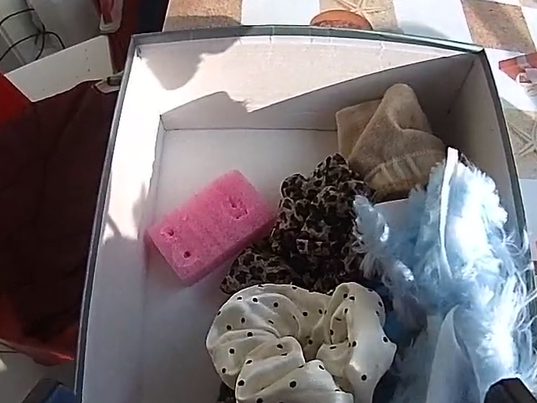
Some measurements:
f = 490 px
Where would you grab the white box @ <114, 258>, its left or right side, to pull it in toward the middle of the image?
Right.
When adding a border on one side to centre the white box @ <114, 258>, which side is left without a border, right or left?
Right.
